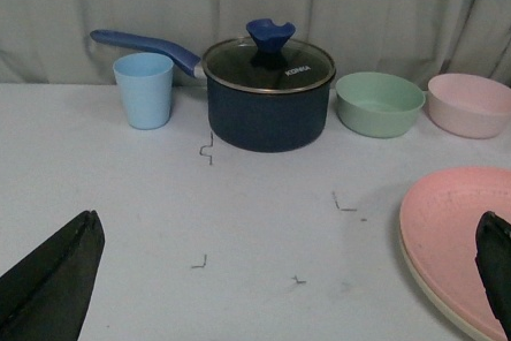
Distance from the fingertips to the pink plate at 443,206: 16.8 inches.
